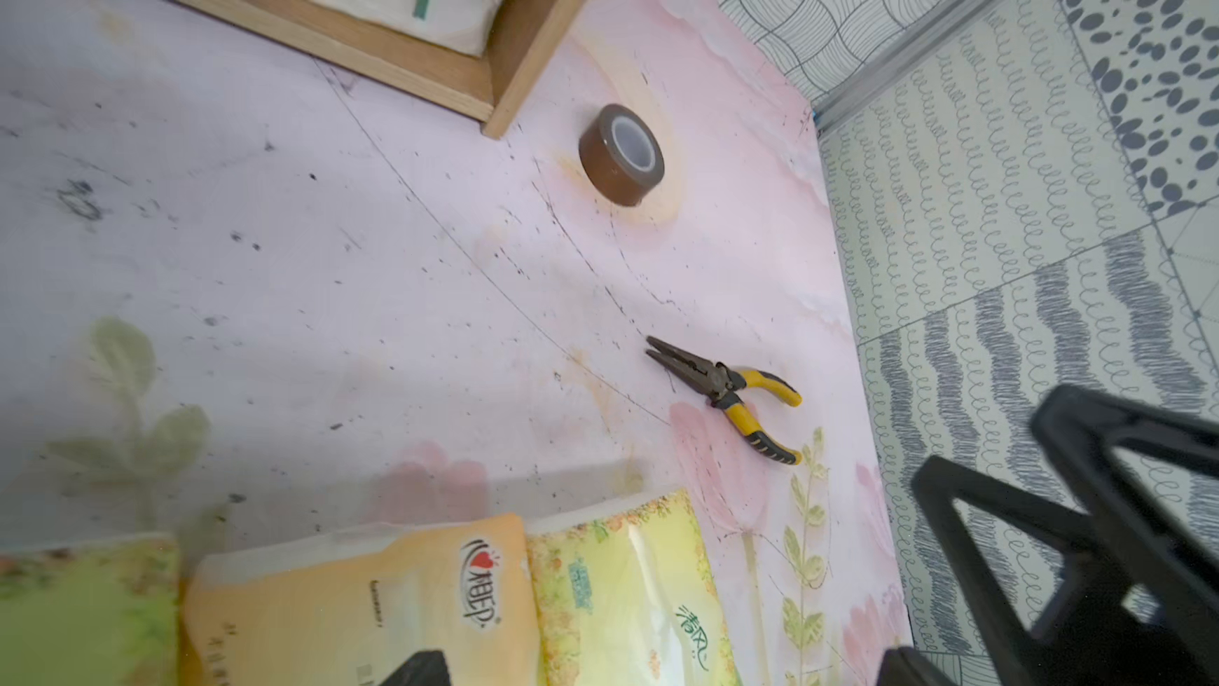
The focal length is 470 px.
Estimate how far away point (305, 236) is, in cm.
20.0
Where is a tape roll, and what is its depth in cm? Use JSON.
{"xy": [618, 147], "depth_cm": 31.3}
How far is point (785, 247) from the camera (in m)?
0.496
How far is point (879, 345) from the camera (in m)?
0.615
